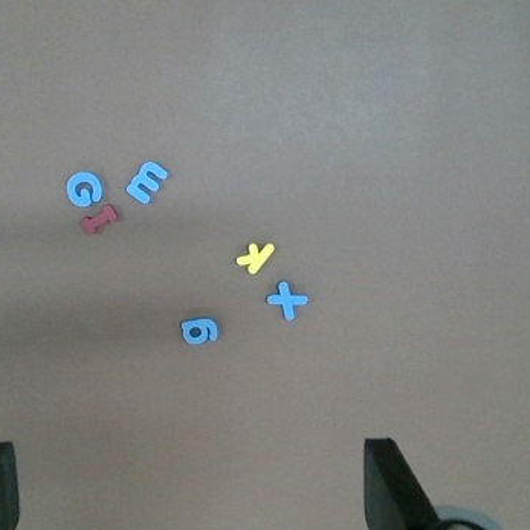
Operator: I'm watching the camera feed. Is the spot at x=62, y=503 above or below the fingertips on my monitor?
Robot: below
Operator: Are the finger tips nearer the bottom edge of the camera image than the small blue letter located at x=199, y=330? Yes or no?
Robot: yes
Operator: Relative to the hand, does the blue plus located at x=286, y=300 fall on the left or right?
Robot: right
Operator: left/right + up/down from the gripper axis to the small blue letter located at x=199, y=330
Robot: 1.5 cm left / 7.8 cm down
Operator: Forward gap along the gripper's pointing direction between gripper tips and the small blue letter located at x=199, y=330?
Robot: 39.4 cm
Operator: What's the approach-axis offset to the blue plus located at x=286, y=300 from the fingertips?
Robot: 38.9 cm
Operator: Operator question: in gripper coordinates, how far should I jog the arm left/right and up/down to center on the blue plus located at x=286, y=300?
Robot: 6.7 cm right / 4.7 cm down
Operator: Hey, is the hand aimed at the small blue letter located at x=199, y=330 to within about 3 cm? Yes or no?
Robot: no
